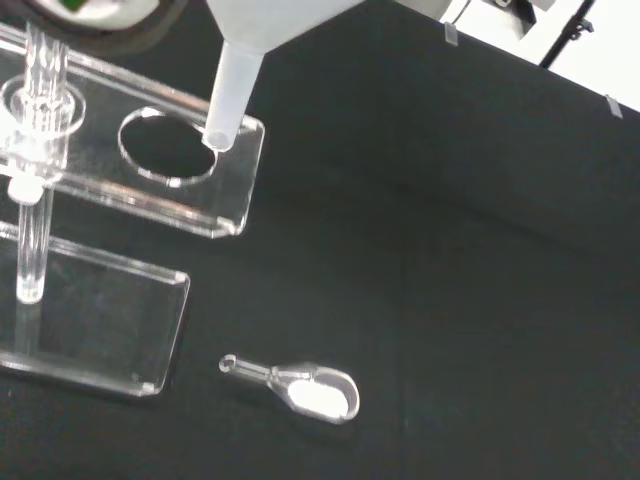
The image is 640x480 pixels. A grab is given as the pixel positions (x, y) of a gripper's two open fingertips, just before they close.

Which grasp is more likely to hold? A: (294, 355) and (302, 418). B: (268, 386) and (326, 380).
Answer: A

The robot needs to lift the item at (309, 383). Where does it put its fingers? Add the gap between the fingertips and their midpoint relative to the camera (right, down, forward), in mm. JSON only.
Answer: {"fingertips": [[283, 407], [297, 354]], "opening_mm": 43, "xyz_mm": [-24, 103, 450]}

